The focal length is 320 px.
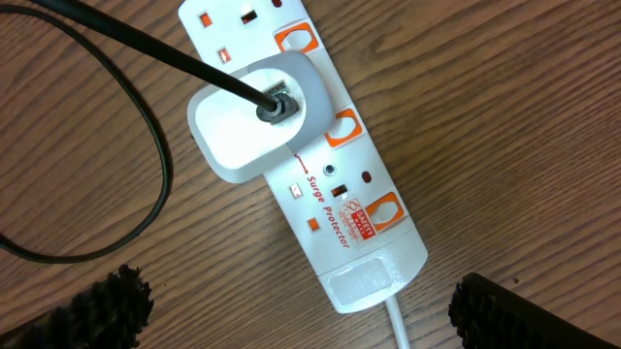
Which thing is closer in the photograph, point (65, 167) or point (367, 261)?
point (367, 261)

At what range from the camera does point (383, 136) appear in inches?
7.79

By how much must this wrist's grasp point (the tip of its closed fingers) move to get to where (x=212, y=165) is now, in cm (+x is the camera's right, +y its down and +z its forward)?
(-4.7, -3.9, 6.2)

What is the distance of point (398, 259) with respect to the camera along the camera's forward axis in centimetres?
18.0

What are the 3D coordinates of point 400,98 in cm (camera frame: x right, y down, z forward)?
(5.7, -4.7, 19.5)

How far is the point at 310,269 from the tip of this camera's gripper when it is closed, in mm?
122

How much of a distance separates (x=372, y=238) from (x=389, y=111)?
0.079 meters

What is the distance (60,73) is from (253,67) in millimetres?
149

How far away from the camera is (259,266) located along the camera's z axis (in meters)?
0.215

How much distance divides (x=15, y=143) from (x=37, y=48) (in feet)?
0.223

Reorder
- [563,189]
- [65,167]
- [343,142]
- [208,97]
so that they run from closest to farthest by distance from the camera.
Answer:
[208,97] < [343,142] < [563,189] < [65,167]

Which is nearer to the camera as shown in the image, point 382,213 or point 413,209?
point 382,213

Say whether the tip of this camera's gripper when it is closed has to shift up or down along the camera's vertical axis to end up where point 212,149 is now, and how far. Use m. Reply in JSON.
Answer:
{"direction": "up", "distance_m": 0.046}

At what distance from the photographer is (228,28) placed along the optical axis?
6.91 inches

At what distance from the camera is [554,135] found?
0.190m

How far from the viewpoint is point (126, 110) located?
0.209 meters

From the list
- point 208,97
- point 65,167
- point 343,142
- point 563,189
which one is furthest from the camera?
point 65,167

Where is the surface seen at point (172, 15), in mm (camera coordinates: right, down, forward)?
(-86, -101, 199)

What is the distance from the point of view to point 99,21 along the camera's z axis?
0.250ft

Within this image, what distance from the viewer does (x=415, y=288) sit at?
20.8 cm

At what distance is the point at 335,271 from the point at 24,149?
230 mm

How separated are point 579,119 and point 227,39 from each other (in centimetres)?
21.4

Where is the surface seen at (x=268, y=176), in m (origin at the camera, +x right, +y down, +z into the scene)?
(-0.023, 0.002, 0.180)

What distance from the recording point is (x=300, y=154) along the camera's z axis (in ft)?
0.582

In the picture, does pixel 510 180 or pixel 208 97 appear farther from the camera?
pixel 510 180

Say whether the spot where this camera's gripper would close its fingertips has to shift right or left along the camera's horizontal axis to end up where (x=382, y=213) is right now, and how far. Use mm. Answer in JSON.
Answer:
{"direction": "right", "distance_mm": 43}

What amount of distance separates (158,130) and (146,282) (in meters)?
0.109
